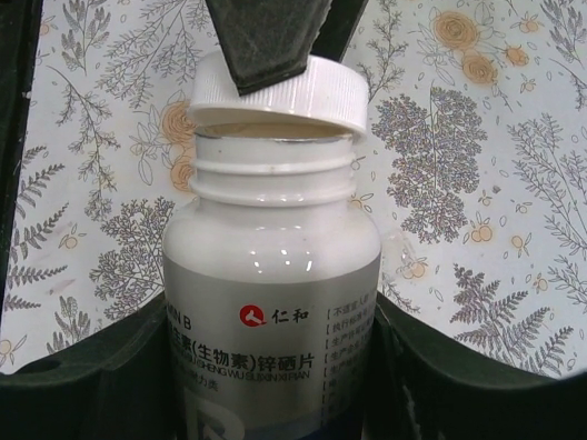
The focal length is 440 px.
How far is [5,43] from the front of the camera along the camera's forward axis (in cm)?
32.1

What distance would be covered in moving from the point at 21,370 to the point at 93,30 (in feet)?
1.08

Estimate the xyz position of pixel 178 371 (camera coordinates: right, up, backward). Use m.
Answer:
(-0.027, -0.035, -0.099)

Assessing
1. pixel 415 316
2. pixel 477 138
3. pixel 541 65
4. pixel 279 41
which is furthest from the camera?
pixel 541 65

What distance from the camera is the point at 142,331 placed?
0.309 ft

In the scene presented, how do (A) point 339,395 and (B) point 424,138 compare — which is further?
(B) point 424,138

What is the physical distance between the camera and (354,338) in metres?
0.09

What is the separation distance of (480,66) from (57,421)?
0.39 m

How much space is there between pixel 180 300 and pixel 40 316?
222 millimetres

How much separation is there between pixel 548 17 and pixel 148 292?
0.41 m

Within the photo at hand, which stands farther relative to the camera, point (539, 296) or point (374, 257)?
point (539, 296)

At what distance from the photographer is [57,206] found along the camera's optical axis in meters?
0.28

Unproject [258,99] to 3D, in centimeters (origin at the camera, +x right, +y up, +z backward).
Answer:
(-0.6, 2.2, -7.9)

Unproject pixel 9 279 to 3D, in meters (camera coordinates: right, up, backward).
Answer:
(-0.179, -0.038, -0.266)

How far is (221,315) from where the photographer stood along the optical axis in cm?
8.3

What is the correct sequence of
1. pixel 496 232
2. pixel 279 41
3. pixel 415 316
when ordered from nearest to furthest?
pixel 279 41
pixel 415 316
pixel 496 232

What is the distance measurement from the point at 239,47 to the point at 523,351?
0.967 feet

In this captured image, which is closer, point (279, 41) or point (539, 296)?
point (279, 41)

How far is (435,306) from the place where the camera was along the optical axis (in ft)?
0.97

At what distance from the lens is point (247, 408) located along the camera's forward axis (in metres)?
0.09

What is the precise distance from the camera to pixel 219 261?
81 millimetres

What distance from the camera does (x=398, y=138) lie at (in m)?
0.33

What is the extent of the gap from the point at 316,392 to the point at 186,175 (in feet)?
0.78
